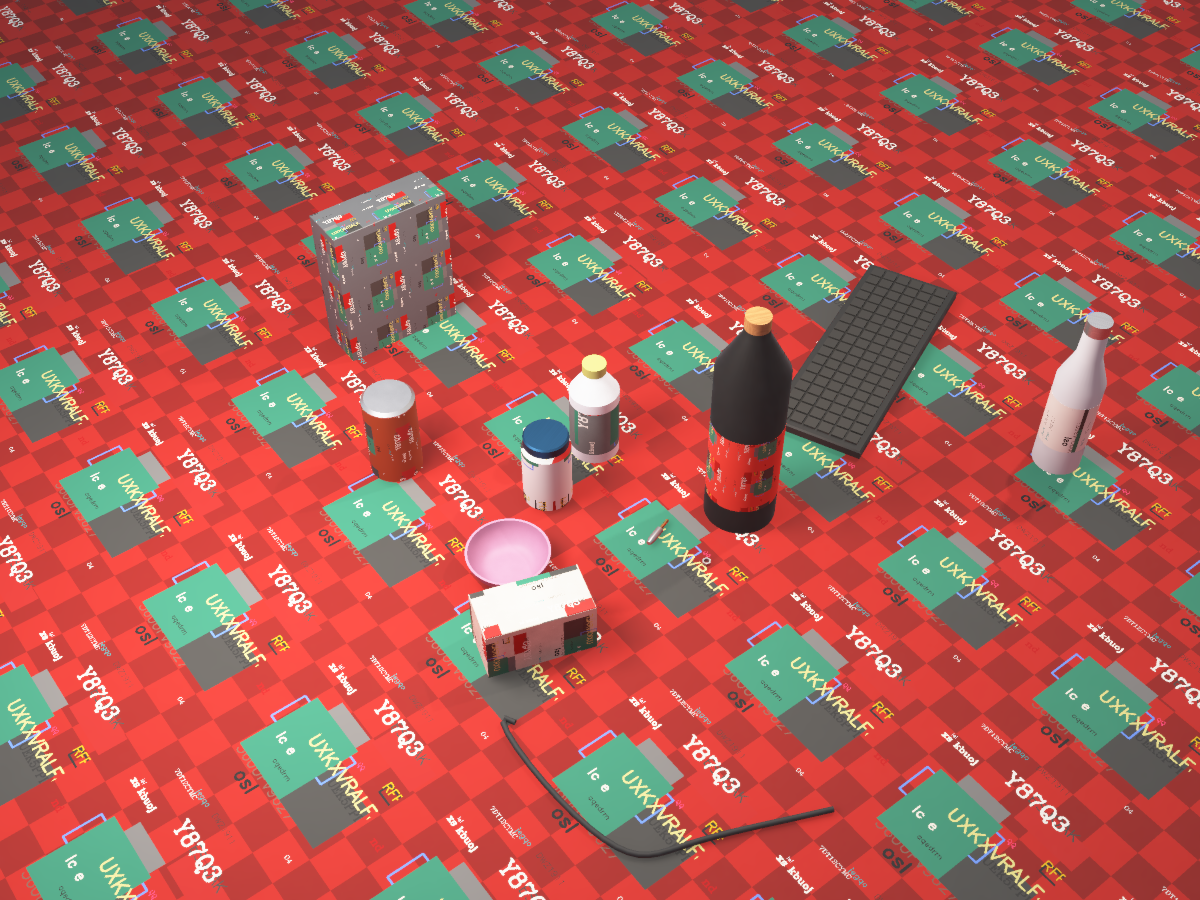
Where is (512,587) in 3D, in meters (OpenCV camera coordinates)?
(-0.097, 0.153, 1.632)

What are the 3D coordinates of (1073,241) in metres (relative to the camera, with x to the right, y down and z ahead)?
(0.699, -0.308, 2.170)

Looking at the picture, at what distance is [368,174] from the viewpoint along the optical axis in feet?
7.497

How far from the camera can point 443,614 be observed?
169.6 centimetres

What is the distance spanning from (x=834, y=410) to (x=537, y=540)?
1.437 feet

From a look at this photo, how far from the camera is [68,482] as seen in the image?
1838mm

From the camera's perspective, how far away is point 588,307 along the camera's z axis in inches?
81.42

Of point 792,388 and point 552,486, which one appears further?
point 792,388

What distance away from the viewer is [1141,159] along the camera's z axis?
7.587ft

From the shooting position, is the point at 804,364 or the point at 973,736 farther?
the point at 804,364

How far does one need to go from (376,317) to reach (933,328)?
0.758 metres

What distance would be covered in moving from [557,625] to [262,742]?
34.0 centimetres

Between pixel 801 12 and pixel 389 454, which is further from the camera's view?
pixel 801 12

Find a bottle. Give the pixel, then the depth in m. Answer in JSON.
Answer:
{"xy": [594, 412], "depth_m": 1.795}

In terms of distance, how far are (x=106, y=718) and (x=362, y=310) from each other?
24.76 inches

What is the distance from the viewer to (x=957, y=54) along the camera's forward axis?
2524mm

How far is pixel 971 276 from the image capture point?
2.115 metres

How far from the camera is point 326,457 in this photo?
1.868m
